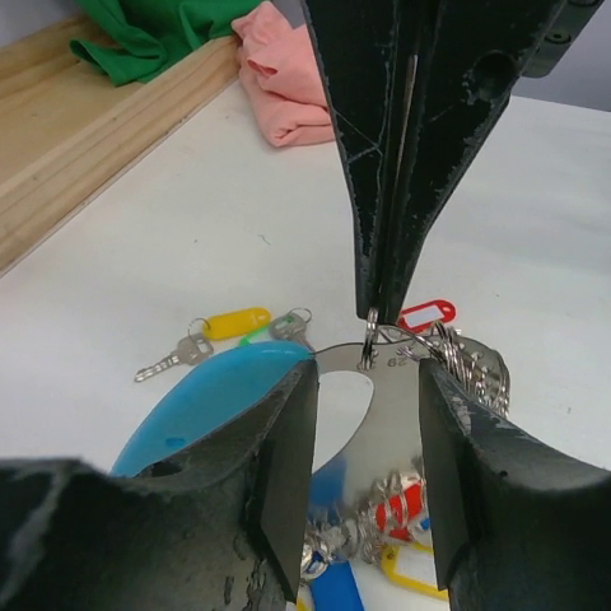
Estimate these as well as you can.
**Question:** If this image loads line by line from the top down, which of the yellow-tagged key at pixel column 229, row 325 or the yellow tag at pixel column 407, row 565 appears on screen first?
Options: the yellow-tagged key | the yellow tag
**Answer:** the yellow-tagged key

**Question:** Moving the center of a region of interest from the yellow-tagged key at pixel column 229, row 325 over to the red-tagged key at pixel column 415, row 318, is the horizontal move to the right or left?
Options: right | left
**Answer:** right

**Question:** In which direction, leftward or rightward from the camera, would a sideways sweep of the yellow-tagged key at pixel column 229, row 325 bring it into contact with the yellow tag at pixel column 407, row 565?
Options: leftward | rightward
**Answer:** rightward

